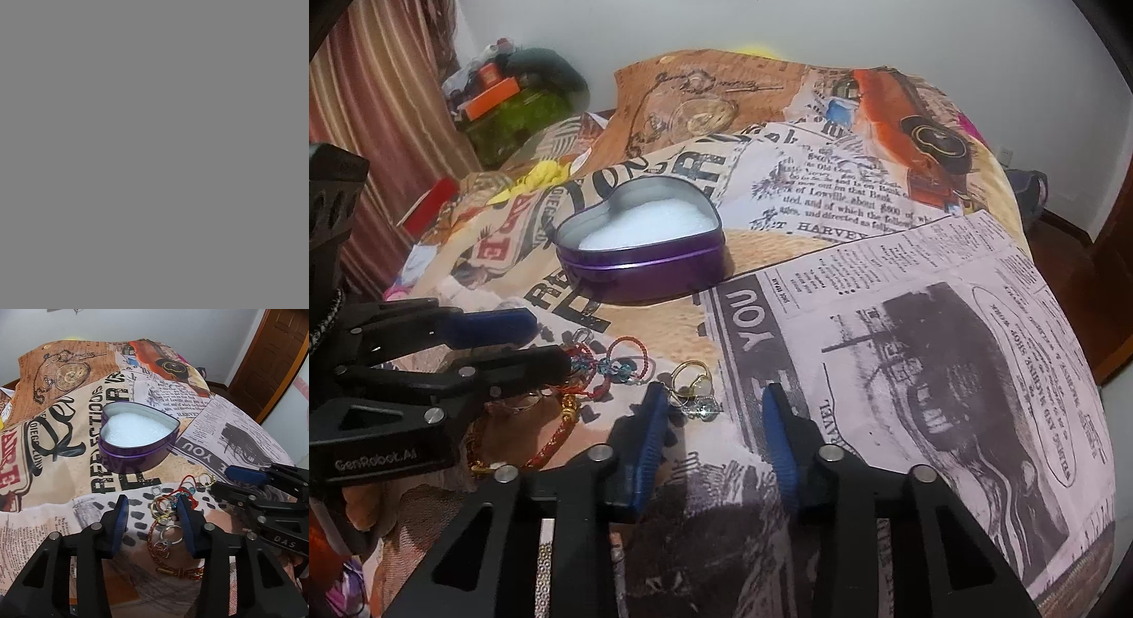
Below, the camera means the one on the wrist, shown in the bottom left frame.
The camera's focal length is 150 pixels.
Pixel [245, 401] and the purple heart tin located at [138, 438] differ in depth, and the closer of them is the purple heart tin located at [138, 438].
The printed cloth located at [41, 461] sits 0.15 meters from the camera.
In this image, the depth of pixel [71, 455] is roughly 0.16 meters.
